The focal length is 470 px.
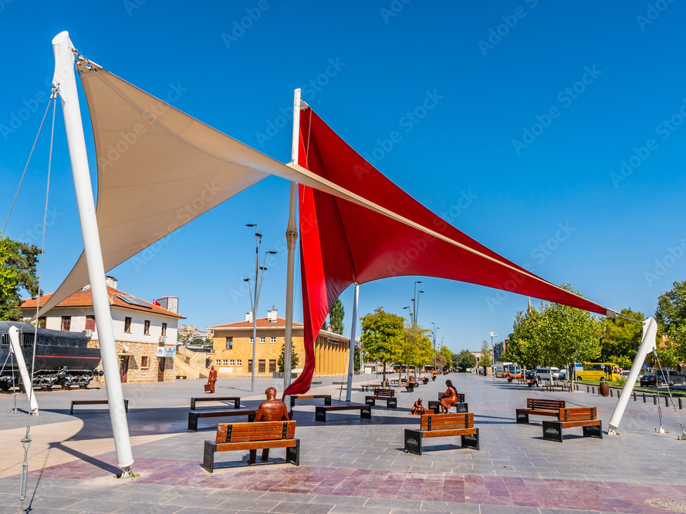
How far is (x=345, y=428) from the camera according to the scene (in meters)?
11.6

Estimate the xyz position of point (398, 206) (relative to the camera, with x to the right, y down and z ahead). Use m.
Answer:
(1.36, -1.23, 11.60)

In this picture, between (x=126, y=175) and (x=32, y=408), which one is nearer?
(x=126, y=175)

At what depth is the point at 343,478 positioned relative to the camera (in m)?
6.45

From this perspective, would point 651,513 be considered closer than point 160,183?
Yes

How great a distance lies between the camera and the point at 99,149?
26.1 ft

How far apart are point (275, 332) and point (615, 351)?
161ft

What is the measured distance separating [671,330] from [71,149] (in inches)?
1357

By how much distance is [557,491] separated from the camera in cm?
588

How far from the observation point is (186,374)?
4422 cm

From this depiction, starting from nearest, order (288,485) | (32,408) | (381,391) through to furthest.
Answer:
(288,485), (32,408), (381,391)

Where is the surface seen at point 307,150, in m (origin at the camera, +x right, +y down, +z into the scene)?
(-0.93, -2.78, 12.40)

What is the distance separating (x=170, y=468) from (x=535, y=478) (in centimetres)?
512

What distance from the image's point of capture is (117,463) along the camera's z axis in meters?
6.67

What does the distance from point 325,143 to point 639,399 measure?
21929mm

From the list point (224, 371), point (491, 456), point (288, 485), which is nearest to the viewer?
point (288, 485)

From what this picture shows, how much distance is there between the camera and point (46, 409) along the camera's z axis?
48.8ft

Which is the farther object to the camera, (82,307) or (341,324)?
(341,324)

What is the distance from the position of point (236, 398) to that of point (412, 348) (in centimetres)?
2237

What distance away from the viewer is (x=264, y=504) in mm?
5180

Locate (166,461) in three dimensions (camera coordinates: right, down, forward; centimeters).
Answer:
(-271, 315, 729)

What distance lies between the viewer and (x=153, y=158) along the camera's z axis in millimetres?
8209

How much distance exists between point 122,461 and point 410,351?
29431 mm
